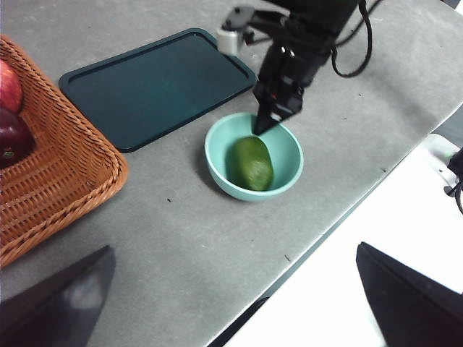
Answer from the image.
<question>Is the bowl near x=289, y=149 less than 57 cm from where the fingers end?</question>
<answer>yes</answer>
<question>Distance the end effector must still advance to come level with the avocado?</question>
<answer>approx. 27.3 cm</answer>
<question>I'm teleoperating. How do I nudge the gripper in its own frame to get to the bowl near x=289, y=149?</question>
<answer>6.7 cm right, 5.0 cm down and 31.0 cm forward</answer>
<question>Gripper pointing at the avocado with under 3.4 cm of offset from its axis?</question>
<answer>no</answer>
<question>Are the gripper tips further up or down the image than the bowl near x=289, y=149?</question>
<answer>down</answer>
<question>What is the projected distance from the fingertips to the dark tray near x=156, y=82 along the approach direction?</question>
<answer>approx. 41.9 cm</answer>
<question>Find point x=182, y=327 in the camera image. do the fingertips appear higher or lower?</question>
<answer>higher</answer>
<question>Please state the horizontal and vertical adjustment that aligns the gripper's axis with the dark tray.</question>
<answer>12.5 cm left and 2.5 cm up</answer>
